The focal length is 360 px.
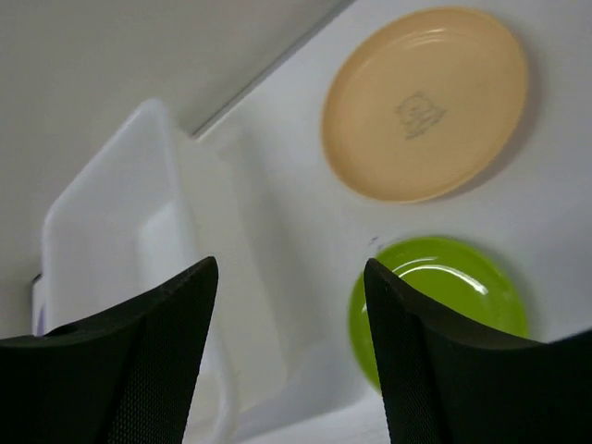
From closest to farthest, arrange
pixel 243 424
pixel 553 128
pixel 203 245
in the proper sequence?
pixel 553 128 < pixel 203 245 < pixel 243 424

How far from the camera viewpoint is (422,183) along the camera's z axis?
349 mm

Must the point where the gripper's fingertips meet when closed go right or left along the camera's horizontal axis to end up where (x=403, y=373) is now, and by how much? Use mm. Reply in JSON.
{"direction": "right", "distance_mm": 30}

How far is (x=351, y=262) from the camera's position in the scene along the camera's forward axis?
0.380 m

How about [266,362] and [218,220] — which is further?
[218,220]

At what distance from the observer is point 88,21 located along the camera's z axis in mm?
408

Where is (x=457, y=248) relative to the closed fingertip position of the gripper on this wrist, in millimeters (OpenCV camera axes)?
(137, 6, 160)

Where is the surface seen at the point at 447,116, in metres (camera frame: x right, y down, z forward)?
(0.138, -0.100, 0.348)

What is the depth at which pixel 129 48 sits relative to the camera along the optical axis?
45.0 cm

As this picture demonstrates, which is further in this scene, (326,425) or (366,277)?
(326,425)

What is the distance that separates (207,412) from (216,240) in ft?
0.738

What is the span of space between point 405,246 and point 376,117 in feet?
0.490

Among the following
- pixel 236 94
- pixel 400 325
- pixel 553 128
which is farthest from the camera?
pixel 236 94

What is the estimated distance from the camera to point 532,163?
0.301 metres

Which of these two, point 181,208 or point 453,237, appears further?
point 181,208

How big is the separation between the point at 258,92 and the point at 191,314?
0.455 meters

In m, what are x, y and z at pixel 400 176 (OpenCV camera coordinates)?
(0.096, -0.043, 0.362)

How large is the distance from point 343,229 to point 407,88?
0.163m

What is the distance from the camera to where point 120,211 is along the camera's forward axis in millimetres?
573

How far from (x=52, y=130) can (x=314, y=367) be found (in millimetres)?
490

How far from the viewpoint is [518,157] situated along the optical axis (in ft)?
1.010

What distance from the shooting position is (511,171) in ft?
1.013

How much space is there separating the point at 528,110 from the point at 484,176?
0.217 ft

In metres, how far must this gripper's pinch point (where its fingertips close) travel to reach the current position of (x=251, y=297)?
0.277

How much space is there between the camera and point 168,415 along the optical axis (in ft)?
0.319

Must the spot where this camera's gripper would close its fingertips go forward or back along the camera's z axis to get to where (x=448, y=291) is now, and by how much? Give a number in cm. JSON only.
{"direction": "forward", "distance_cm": 16.5}

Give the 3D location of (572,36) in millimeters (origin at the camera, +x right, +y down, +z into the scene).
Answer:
(225, -154, 302)
